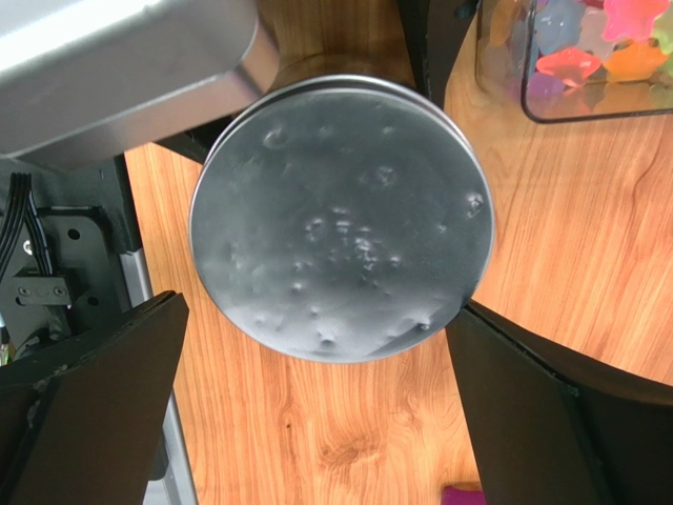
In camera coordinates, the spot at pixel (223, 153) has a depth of 11.3cm.
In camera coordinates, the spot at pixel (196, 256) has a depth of 12.6cm.
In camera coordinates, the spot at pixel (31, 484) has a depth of 6.9cm.
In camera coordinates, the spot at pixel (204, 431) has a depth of 30.2cm.
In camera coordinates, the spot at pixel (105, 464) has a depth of 9.3cm.
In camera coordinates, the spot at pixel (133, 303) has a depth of 25.1cm.
